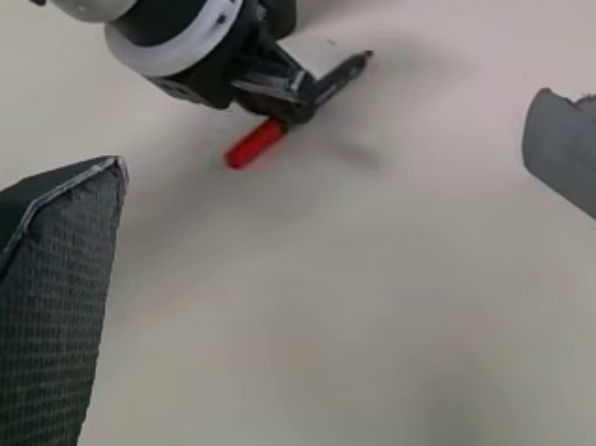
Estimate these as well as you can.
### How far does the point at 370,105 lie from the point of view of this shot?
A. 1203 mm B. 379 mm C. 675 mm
B. 379 mm

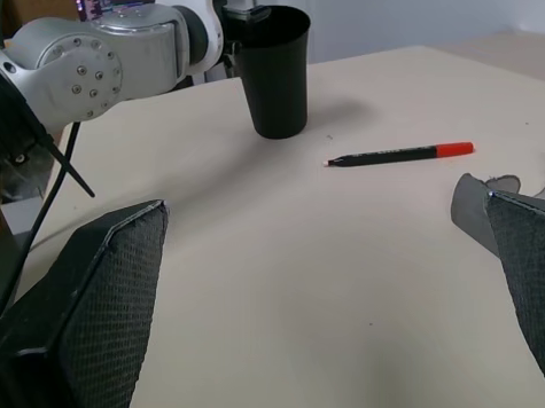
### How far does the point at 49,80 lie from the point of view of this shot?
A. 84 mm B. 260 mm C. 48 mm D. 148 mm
B. 260 mm

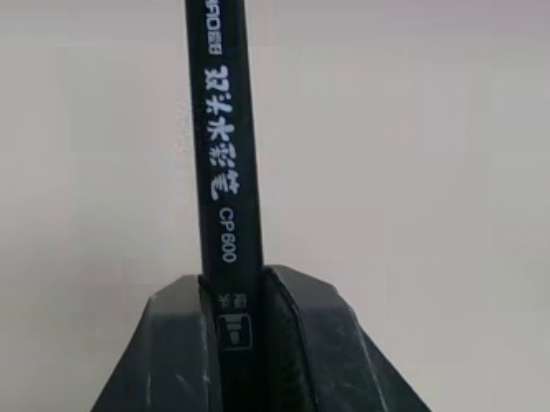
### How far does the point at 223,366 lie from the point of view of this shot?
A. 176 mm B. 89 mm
B. 89 mm

